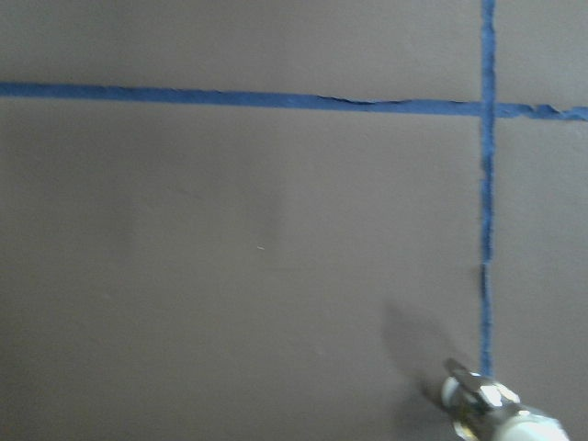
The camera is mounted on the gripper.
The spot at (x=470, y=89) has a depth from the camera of 29 cm.
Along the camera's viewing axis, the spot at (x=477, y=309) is 29 cm out.
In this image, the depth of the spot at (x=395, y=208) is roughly 29 cm.
